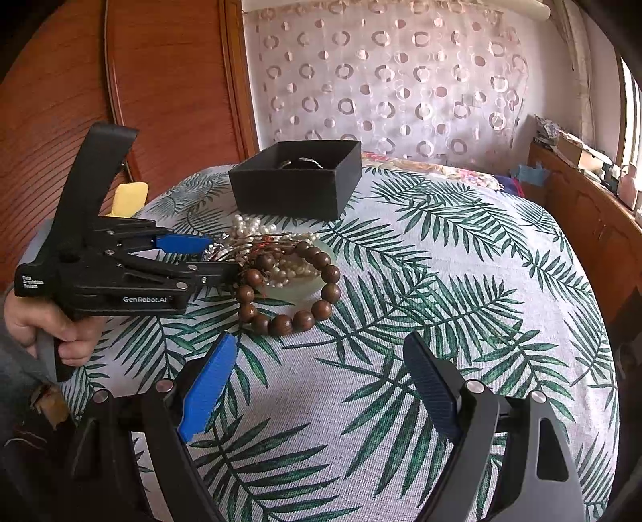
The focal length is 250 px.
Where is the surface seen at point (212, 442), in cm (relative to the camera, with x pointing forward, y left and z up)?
(10.4, 6.0, -9.5)

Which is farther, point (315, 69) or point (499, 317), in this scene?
point (315, 69)

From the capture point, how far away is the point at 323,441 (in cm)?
10.4

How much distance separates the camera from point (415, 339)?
9.6 centimetres

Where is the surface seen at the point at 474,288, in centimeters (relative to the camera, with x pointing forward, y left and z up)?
(16.7, -12.1, -1.4)

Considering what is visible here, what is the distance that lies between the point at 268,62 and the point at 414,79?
1.27 m

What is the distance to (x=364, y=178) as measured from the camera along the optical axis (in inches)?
13.25

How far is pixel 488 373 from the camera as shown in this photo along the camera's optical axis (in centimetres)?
11.6

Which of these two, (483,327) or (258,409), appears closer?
(258,409)

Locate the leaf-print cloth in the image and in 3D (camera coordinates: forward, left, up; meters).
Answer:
[441, 281], at (0.177, -0.095, -0.009)

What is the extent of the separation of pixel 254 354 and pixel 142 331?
0.11m

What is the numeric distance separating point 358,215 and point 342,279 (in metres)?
0.10

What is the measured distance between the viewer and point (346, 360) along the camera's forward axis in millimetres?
139

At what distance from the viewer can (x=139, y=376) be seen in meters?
0.13

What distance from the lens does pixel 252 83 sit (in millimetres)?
1764

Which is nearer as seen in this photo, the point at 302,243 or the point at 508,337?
the point at 508,337

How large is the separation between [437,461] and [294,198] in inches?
9.85

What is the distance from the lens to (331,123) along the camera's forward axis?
185.9 centimetres
